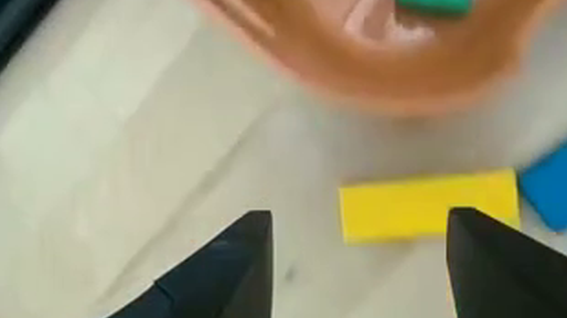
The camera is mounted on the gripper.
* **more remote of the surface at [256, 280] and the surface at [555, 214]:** the surface at [555, 214]
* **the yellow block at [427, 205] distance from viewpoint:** 25.7cm
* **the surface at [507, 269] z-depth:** 8.0cm
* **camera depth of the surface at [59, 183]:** 30.0cm
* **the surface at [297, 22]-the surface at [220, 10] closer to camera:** the surface at [220, 10]
